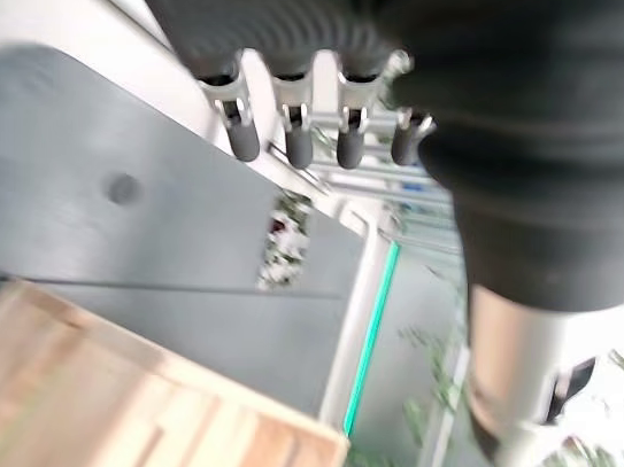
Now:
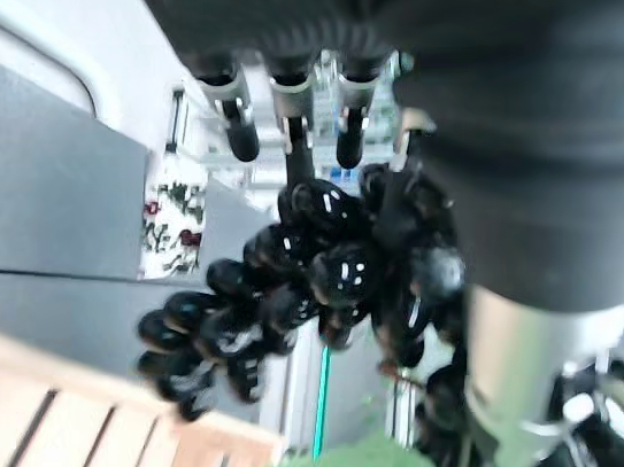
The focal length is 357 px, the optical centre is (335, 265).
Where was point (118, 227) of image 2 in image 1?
[249, 251]
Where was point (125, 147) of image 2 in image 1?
[260, 183]
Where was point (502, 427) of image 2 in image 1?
on the gripper
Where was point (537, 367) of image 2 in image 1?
on the gripper
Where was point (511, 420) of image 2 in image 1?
on the gripper
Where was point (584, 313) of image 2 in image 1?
on the gripper
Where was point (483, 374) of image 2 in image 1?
on the gripper
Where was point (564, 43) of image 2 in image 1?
on the gripper
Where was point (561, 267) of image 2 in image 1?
on the gripper
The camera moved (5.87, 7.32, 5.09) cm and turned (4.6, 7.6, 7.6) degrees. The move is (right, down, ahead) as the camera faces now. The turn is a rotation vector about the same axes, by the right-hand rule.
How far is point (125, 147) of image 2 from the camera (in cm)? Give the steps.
Same point in image 1: (260, 183)
Lens distortion: small
Corrected for the turn = (260, 183) rotated by (-4.6, -7.6, -7.6) degrees = (202, 224)
Disparity in x = 202 − 125 = 77 px
Pixels from centre = 202 − 335 = -133 px
Depth = (focal length × move right − pixels from centre × move ahead) ÷ disparity = (357 × 5.87 − (-133) × 5.09) ÷ 77 = (2095.59 − (-676.97)) ÷ 77 = 2772.56 ÷ 77 = 36.0 cm
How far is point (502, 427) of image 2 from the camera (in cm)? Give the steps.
Same point in image 1: it moves with the camera, so can't triangulate
Estimated depth ≈ 9.1 cm
